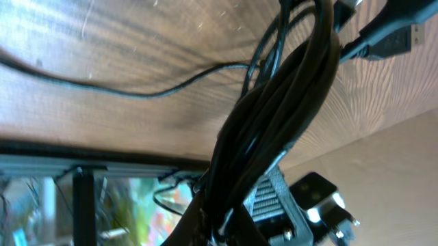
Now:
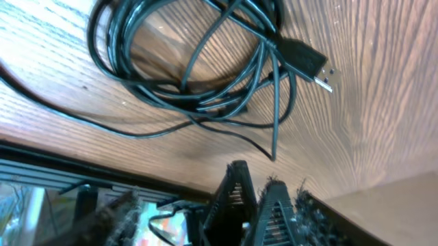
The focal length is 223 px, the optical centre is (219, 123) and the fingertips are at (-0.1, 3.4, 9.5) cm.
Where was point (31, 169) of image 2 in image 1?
[13, 161]
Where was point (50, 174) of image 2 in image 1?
[35, 163]
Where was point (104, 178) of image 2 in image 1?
[96, 159]
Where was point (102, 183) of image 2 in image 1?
[95, 165]
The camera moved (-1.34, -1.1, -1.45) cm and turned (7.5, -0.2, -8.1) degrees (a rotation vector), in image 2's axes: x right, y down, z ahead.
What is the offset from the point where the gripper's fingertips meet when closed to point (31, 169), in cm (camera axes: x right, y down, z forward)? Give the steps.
In image 1: (13, 161)
Lens distortion: small
With the camera's turn undone = (13, 161) rotated by (-7.5, 0.2, 8.1) degrees = (4, 161)
Disparity in x = 4 - 31 = -27 px
Pixels from centre = 4 - 219 = -215 px
Depth = (focal length · move right - pixels from centre · move ahead) / disparity = (223 · (-1.34) - (-215) · (-1.45)) / (-27) = (-298.82 - 311.75) / (-27) = -610.57 / (-27) = 22.6 cm
Right of the camera ≈ -19.3 cm
Down from the camera ≈ 4.8 cm
Offset = (right, down, depth) - fingertips = (-19.3, 4.8, 22.6) - (-0.1, 3.4, 9.5) = (-19.2, 1.4, 13.1) cm
Would closing now pinch that exact spot? no
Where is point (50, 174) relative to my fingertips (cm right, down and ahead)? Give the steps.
In image 1: (35, 163)
Lens distortion: small
With the camera's turn undone = (35, 163) rotated by (-7.5, 0.2, 8.1) degrees = (26, 166)
Disparity in x = 26 - 50 = -24 px
Pixels from centre = 26 - 219 = -193 px
Depth = (focal length · move right - pixels from centre · move ahead) / disparity = (223 · (-1.34) - (-193) · (-1.45)) / (-24) = (-298.82 - 279.85) / (-24) = -578.67 / (-24) = 24.1 cm
Right of the camera ≈ -18.5 cm
Down from the camera ≈ 5.6 cm
Offset = (right, down, depth) - fingertips = (-18.5, 5.6, 24.1) - (-0.1, 3.4, 9.5) = (-18.4, 2.2, 14.6) cm
Would closing now pinch that exact spot? no
